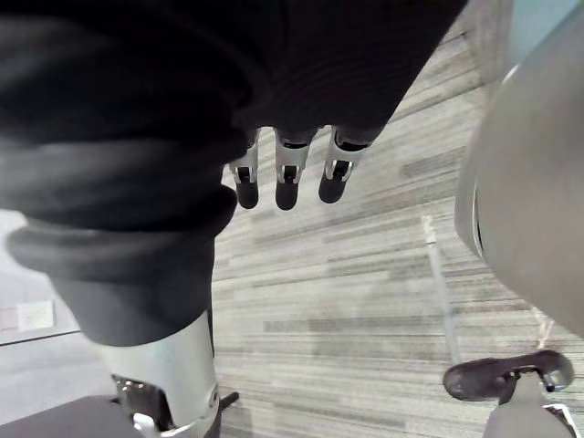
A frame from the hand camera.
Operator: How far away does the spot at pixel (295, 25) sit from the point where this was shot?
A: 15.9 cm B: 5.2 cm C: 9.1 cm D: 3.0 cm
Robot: B
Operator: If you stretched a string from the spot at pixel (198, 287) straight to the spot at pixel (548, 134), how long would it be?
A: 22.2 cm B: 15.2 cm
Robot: B
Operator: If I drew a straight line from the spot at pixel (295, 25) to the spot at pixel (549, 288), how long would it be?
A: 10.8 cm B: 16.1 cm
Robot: B
